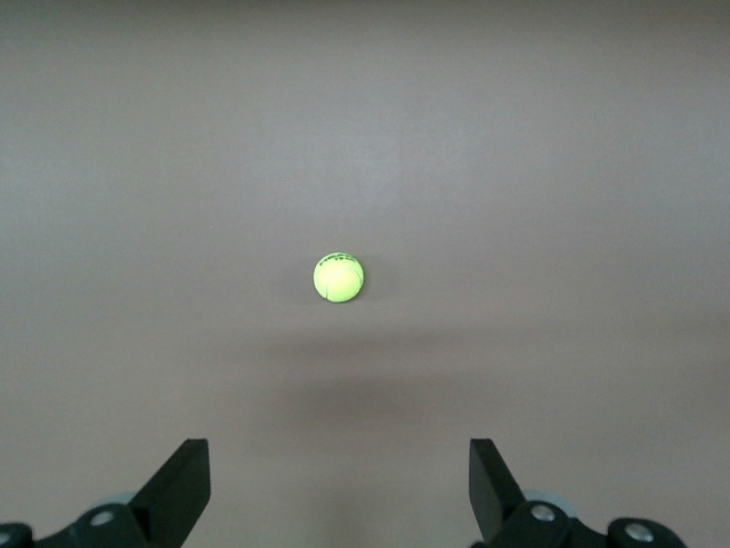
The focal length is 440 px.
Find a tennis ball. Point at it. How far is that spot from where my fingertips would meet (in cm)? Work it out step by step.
Where the fingertips would meet: at (340, 446), depth ≈ 16.4 cm
Tennis ball: at (338, 273), depth ≈ 57.2 cm
Ahead = object depth - fingertip depth = 57.2 - 16.4 = 40.8 cm
Right of the fingertips ≈ -2.9 cm
Down from the fingertips ≈ -6.9 cm
Total distance = sqrt(ahead^2 + right^2 + down^2) = sqrt(40.8^2 + (-2.9)^2 + (-6.9)^2) = 41.5 cm
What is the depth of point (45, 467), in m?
0.674
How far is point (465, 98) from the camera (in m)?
0.594
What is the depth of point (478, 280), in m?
0.622
